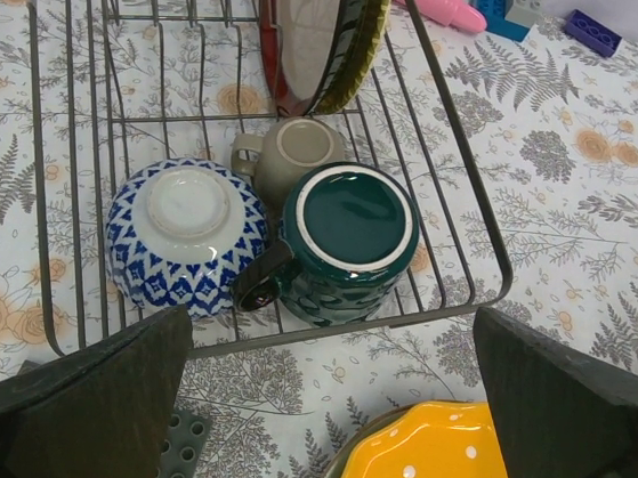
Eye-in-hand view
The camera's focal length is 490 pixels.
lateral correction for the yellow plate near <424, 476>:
right: 5.9 cm
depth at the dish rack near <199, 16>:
46.4 cm
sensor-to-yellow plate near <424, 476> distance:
31.0 cm
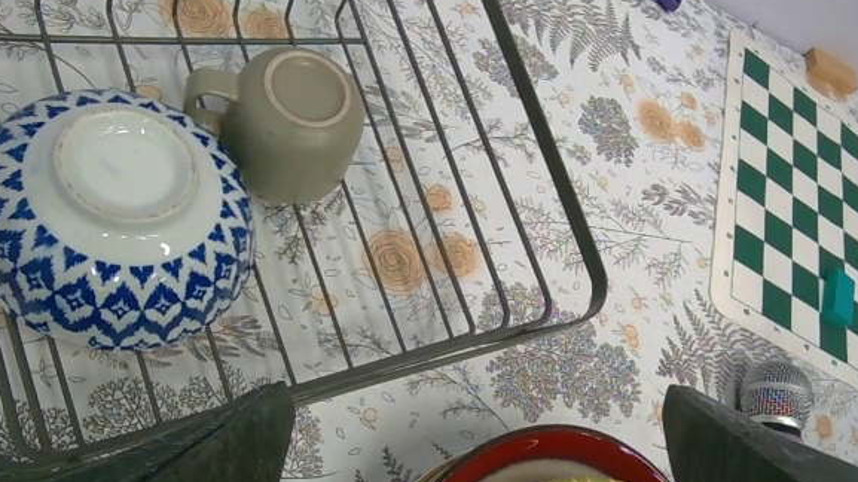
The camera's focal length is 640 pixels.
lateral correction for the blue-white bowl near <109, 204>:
left: 13.5 cm
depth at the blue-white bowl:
23.3 cm
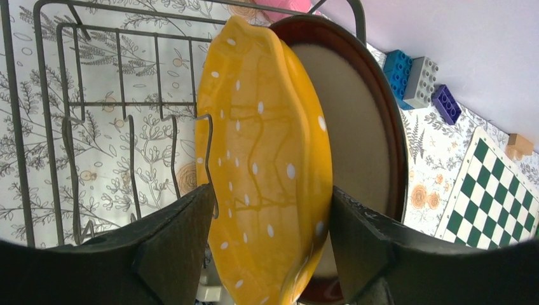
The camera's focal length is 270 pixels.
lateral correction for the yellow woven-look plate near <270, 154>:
right: 0.2 cm
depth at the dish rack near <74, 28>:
23.3 cm
